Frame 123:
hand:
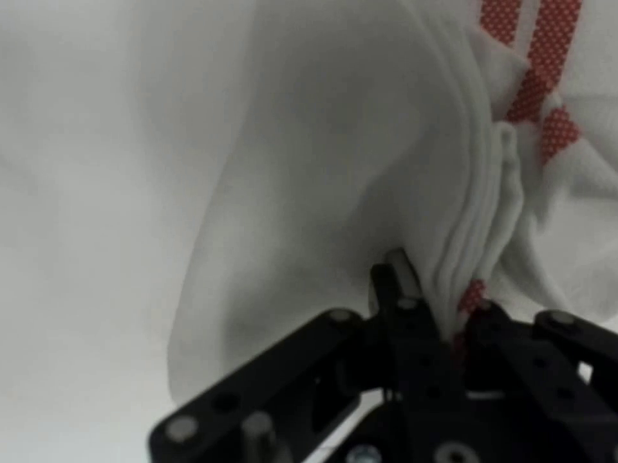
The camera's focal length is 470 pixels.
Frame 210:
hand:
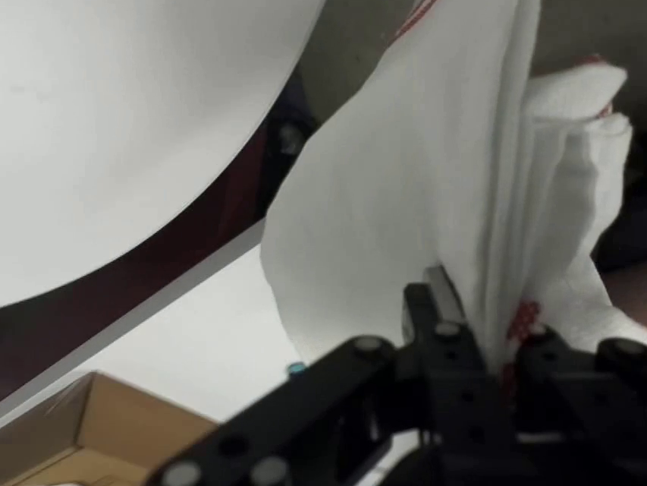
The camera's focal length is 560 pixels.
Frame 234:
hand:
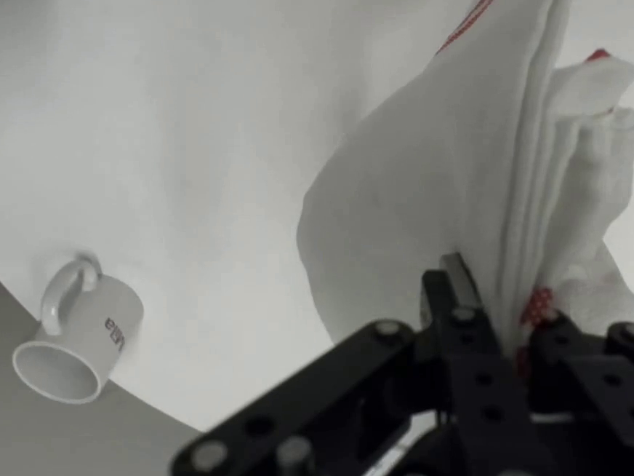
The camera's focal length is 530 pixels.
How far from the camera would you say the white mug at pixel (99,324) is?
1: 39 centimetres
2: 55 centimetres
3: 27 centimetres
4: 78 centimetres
2

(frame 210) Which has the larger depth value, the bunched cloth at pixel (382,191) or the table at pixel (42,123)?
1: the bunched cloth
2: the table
2

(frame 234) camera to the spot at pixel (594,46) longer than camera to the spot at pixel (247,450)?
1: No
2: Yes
2

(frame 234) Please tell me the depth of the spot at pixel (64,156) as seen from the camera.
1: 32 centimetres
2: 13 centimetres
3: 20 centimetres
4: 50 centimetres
4

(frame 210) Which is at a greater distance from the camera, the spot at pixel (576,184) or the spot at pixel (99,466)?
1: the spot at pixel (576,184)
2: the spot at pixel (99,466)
2

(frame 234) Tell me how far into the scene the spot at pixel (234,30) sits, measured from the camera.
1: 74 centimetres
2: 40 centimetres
2

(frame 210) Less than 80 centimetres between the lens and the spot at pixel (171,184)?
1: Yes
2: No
1

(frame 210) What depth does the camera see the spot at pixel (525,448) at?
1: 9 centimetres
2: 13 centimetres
1

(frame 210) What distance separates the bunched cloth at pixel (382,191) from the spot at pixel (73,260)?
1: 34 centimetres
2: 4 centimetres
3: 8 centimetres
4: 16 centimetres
1

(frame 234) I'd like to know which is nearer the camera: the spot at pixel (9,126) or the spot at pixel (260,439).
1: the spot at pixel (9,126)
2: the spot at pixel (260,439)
2

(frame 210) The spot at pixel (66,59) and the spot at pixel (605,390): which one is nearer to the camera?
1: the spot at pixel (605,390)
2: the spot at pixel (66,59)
1

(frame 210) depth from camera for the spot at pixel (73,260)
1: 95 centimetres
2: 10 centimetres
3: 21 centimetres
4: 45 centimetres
4

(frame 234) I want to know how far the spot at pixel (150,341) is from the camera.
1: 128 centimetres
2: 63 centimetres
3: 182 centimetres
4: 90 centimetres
2

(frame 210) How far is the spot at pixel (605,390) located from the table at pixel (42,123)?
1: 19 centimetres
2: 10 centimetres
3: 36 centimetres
3

